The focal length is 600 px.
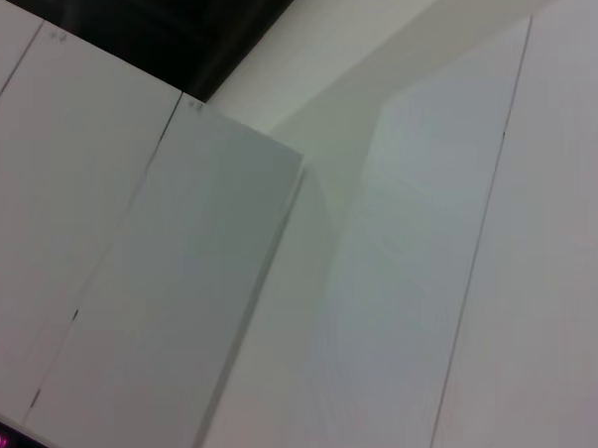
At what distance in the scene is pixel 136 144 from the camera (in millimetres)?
1489

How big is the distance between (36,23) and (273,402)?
3.453 feet

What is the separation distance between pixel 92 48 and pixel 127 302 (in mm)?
635

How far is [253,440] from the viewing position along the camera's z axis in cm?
116.9

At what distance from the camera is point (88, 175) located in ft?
4.708

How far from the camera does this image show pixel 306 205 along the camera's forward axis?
4.856 ft

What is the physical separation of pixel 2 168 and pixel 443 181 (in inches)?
39.25

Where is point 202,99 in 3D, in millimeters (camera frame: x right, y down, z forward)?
(-562, -728, 3524)

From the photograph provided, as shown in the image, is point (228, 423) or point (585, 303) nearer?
point (585, 303)

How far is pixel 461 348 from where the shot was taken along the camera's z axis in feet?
2.468

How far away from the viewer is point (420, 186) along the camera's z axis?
979mm

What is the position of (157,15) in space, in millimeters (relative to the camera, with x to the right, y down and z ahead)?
(-872, -1287, 3740)

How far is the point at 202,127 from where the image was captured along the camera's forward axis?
1.559 meters

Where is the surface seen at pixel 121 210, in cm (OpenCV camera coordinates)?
(-42.3, -3.2, 144.5)

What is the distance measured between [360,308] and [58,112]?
2.966 feet

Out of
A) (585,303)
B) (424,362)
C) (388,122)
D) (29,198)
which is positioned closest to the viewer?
(585,303)

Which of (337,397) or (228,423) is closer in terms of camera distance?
(337,397)

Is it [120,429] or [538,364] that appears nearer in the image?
[538,364]

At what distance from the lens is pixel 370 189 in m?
1.119

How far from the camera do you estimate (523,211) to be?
2.477 ft

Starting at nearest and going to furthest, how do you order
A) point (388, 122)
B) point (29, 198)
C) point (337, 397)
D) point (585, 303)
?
point (585, 303) → point (337, 397) → point (388, 122) → point (29, 198)

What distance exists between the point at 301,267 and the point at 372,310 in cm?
40.8

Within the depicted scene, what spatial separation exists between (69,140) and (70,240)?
0.240m
